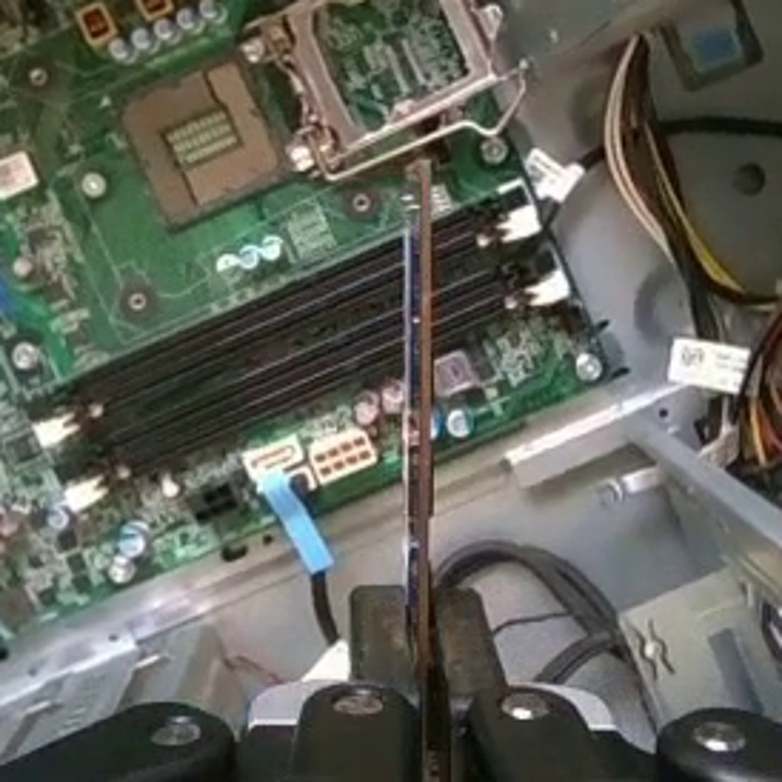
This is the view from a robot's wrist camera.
> What gripper opening do I need for the square CPU socket @ (201, 135) (cm)? Just the number.
4.0
> What is the distance between the camera and the motherboard @ (35, 118) (cm)? Just the number.
34.6
> How far does the camera sit from the square CPU socket @ (201, 135) (cm)? Just the number.
34.5
